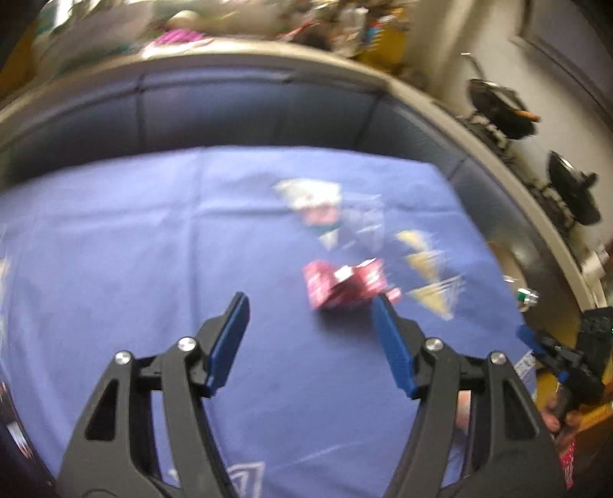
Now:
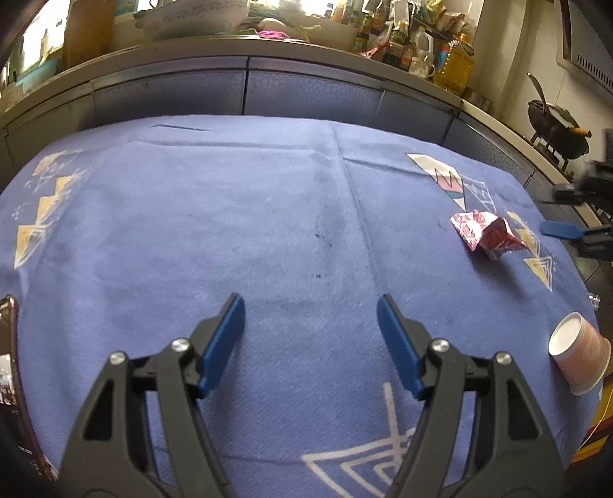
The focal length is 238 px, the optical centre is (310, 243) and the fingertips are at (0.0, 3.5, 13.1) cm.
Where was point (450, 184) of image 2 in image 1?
[320, 215]
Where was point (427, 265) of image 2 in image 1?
[253, 337]
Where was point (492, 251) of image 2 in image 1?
[350, 304]
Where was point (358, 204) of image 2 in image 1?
[191, 282]
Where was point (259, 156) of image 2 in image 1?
[120, 231]
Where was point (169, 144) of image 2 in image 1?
[61, 223]
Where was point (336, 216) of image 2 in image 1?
[171, 299]
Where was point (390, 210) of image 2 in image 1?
[224, 281]
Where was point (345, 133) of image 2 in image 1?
[211, 169]
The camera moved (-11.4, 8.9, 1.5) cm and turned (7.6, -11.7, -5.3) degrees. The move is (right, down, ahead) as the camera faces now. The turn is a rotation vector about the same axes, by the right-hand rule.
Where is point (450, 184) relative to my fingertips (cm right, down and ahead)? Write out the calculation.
In image 1: (320, 215)
Lens distortion: too large to triangulate
Depth ≈ 27.3 cm
Right of the camera ≈ 18.8 cm
Down from the camera ≈ -8.0 cm
Offset = (right, down, depth) − fingertips = (18.8, -8.0, 27.3) − (0.0, 3.5, 13.1) = (18.8, -11.5, 14.2) cm
If I closed now, would that point be between the fingertips? no
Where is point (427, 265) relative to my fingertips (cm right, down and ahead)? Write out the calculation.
In image 1: (253, 337)
Lens distortion: too large to triangulate
Depth ≈ 17.4 cm
Right of the camera ≈ 9.4 cm
Down from the camera ≈ 1.8 cm
Offset = (right, down, depth) − fingertips = (9.4, 1.8, 17.4) − (0.0, 3.5, 13.1) = (9.4, -1.7, 4.3) cm
If I closed now, would that point be between the fingertips? no
